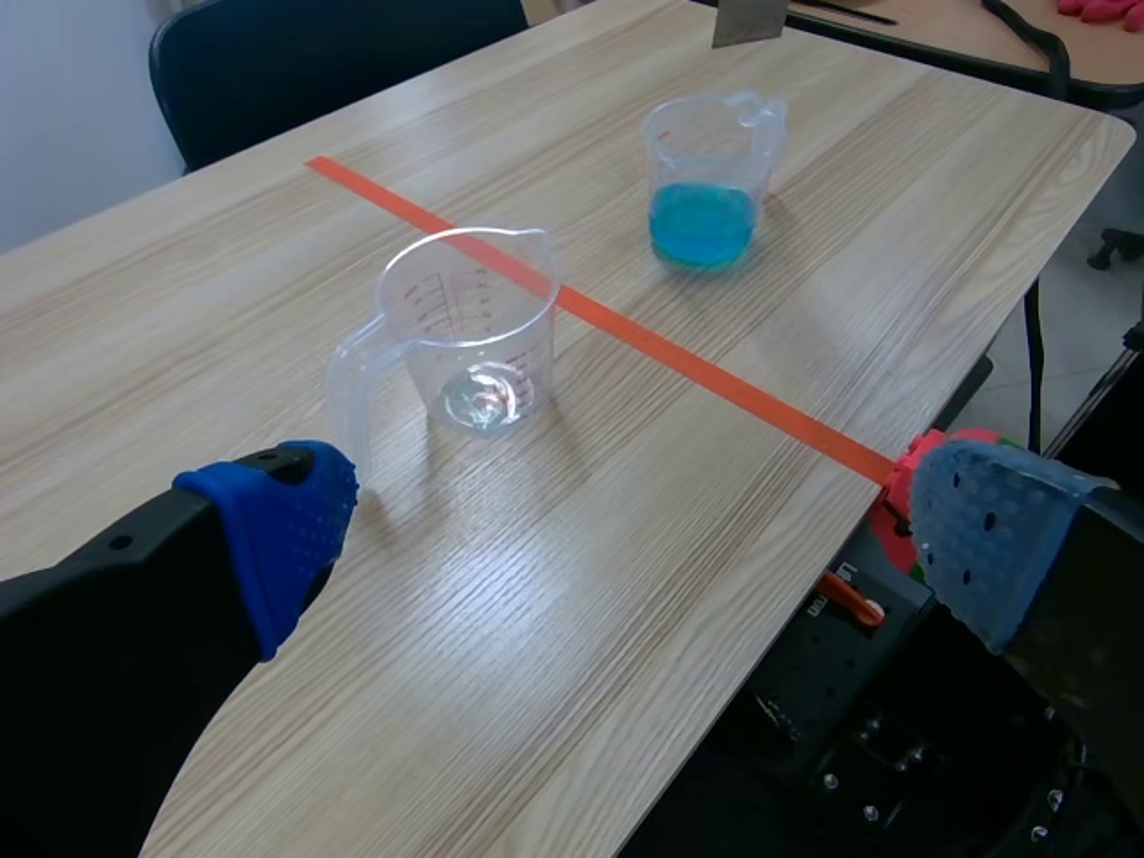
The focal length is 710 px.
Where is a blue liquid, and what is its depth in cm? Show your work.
Pixel: (701, 222)
Opposite edges: (649, 220), (752, 229)
Span in pixels = √((752 - 649)² + (229 - 220)²) = 103 px
True span ≈ 7.2 cm
Distance from the camera = focal length · true span / span in pixels = 710 · 7.2 / 103 = 49.6 cm
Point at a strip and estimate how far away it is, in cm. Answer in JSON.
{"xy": [808, 429], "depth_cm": 40.2}
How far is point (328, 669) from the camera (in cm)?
31.8
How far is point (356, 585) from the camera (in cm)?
34.6
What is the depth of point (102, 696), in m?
0.069
